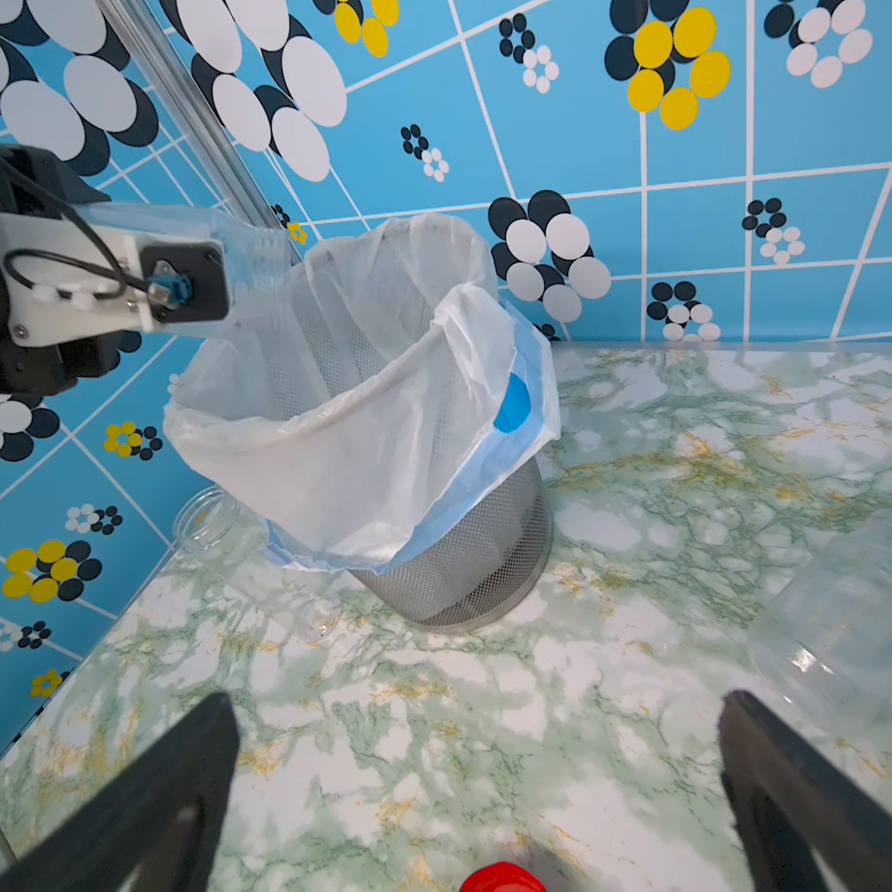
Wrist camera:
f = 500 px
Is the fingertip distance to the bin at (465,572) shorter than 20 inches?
Yes
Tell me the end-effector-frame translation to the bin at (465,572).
0.1 inches left / 7.1 inches down / 9.7 inches forward
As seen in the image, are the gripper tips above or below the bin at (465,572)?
Below
